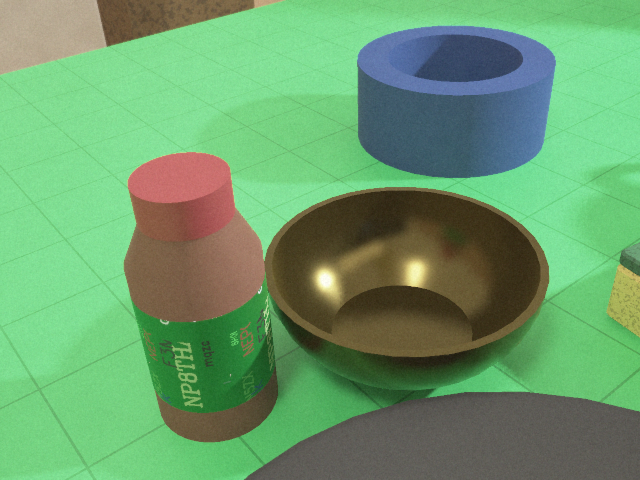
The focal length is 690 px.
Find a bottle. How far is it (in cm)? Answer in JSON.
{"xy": [200, 298], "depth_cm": 20.3}
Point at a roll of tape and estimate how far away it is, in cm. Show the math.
Location: (454, 112)
Edge pixels: (358, 101), (549, 101)
Size in pixels = 549 - 358 = 191 px
Real size: about 10.5 cm
Depth = focal length * real size / size in pixels = 690 * 10.5 / 191 = 37.9 cm
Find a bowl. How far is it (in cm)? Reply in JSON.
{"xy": [406, 285], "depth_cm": 29.7}
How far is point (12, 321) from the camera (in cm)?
29.5
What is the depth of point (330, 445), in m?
0.207
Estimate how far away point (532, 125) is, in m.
0.376
